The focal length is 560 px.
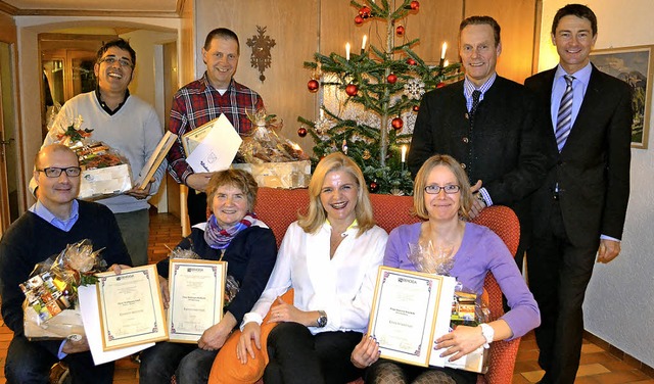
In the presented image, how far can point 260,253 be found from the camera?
256 centimetres

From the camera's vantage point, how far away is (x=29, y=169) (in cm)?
697

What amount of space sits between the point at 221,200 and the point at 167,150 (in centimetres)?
53

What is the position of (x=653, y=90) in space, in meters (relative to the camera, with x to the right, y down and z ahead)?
(2.03, -0.63, 3.49)

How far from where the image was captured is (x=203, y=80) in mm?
3377

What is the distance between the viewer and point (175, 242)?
700 cm

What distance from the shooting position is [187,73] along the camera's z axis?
6434 millimetres

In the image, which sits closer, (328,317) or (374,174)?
(328,317)

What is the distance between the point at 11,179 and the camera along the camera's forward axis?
6.62 meters

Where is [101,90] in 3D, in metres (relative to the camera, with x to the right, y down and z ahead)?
(-1.31, -0.59, 3.27)

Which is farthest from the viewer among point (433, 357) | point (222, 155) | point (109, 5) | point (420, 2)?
point (109, 5)

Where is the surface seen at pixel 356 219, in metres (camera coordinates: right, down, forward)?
(0.13, 0.12, 2.56)

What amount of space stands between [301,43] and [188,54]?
1.52 metres

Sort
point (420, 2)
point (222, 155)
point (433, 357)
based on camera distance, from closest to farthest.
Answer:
point (433, 357) → point (222, 155) → point (420, 2)

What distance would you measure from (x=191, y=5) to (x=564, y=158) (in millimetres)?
3641

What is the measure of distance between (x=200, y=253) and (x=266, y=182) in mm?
549

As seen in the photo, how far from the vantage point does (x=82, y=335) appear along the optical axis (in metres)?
2.27

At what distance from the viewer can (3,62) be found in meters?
6.52

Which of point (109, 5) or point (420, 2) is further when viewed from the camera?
point (109, 5)

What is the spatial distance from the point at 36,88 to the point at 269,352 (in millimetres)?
6267

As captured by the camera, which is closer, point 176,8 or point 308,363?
point 308,363

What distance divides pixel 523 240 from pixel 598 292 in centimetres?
154

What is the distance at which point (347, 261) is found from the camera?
2.45m
